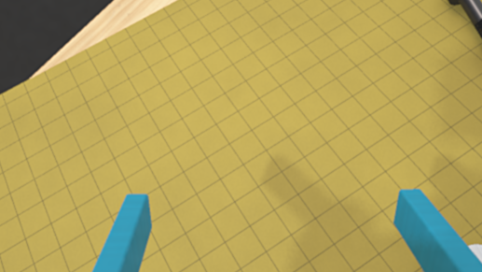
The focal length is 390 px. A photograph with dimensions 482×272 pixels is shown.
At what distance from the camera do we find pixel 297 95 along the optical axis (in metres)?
0.184

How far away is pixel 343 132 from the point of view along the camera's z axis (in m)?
0.174

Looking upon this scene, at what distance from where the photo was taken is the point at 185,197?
168 millimetres

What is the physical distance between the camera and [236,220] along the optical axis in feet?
0.532

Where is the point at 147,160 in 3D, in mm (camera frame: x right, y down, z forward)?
(-43, 11, 177)

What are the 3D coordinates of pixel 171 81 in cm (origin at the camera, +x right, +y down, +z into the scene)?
(-3.5, -2.8, 19.4)

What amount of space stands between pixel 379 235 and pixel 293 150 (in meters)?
0.049

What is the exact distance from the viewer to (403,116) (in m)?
0.174

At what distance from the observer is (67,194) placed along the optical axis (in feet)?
0.571

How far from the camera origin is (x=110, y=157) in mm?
180

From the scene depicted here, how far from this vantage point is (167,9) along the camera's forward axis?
21.4cm

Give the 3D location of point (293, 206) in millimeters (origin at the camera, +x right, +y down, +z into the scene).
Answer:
(22, 29, 162)

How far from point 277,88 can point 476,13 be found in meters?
0.099

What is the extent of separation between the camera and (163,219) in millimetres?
165
